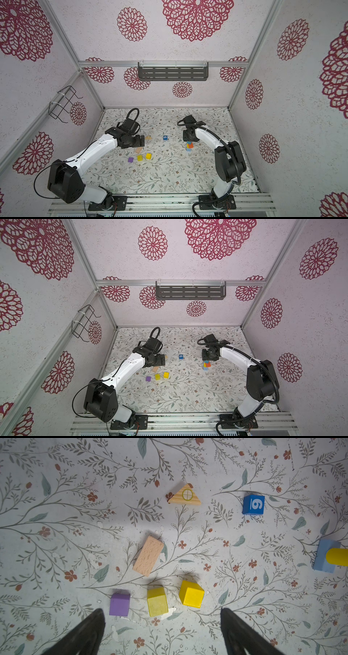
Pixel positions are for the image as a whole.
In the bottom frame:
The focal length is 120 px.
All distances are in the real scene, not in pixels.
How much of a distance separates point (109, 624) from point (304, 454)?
0.47m

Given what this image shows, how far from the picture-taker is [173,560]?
0.23 metres

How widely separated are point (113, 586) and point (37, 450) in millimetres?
230

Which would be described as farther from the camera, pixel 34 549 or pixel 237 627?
pixel 34 549

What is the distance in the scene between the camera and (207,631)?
24.9 centimetres

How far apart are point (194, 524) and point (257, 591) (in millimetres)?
182

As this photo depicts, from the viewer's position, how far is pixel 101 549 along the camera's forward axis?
0.20m

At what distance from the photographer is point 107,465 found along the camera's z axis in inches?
7.52

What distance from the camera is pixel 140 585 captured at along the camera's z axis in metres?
0.22

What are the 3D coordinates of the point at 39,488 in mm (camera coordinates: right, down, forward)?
(-209, -84, 174)

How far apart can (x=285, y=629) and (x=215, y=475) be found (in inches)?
12.97

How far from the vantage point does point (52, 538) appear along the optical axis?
0.18 m

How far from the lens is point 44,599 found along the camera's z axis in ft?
0.62

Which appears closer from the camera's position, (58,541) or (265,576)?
(58,541)

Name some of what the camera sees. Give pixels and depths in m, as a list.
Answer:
- purple cube [119, 604]: 0.197 m

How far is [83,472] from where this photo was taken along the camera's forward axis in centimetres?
18.5

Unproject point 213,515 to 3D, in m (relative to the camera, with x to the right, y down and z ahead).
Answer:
(0.070, -0.053, 0.232)

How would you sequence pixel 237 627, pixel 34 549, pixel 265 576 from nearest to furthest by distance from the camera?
pixel 237 627
pixel 34 549
pixel 265 576
